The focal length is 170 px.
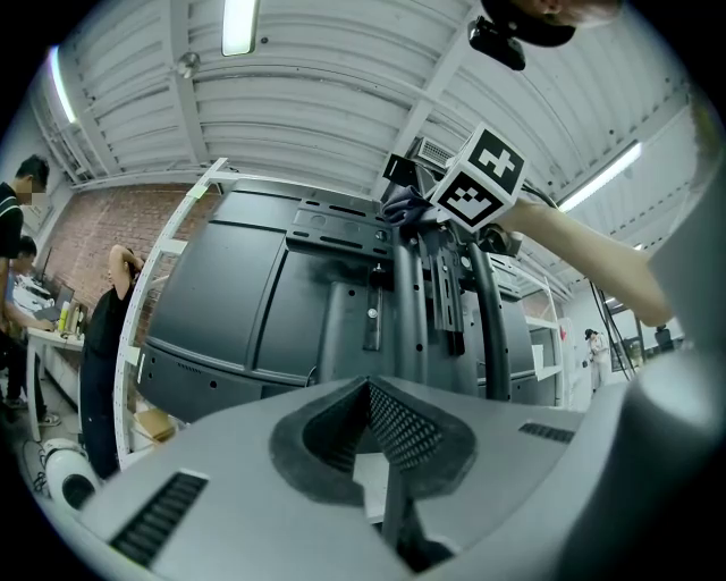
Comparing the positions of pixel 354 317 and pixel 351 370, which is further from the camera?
pixel 354 317

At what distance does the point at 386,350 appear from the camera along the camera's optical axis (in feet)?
0.999

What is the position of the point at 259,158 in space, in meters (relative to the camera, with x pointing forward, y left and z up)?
(1.419, 1.138, 1.455)

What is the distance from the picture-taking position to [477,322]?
40.2cm

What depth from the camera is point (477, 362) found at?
0.361 meters

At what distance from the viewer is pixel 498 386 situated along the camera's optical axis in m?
0.251

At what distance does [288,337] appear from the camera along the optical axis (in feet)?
0.980

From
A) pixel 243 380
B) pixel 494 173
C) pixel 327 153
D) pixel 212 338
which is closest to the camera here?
pixel 494 173

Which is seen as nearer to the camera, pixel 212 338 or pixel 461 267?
pixel 212 338

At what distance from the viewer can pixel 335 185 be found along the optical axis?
1.755 metres

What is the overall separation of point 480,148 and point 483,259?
0.312 m

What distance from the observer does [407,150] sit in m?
1.231

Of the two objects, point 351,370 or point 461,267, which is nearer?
point 351,370

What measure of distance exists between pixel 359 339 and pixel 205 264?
1.251ft

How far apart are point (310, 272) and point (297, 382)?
0.733 feet

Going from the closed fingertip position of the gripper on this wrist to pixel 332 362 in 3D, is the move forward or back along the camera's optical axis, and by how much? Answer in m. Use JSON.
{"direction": "forward", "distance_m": 0.164}

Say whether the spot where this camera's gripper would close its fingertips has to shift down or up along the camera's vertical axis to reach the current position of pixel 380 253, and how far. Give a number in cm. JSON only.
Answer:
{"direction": "up", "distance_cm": 12.7}

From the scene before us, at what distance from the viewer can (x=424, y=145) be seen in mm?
1070

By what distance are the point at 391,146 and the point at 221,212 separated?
1.575m

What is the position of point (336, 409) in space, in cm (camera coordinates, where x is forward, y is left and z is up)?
(7.7, 1.4, -6.0)

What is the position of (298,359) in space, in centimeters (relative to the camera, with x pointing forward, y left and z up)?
(28.7, 11.7, -12.3)

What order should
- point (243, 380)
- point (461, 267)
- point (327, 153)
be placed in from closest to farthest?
point (243, 380), point (461, 267), point (327, 153)

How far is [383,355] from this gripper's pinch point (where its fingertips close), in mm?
201

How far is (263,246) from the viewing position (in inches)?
14.28

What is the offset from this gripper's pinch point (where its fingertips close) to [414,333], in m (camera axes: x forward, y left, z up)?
(0.121, -0.064, -0.005)

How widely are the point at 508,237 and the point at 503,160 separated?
118 mm

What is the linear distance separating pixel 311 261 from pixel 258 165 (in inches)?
80.70
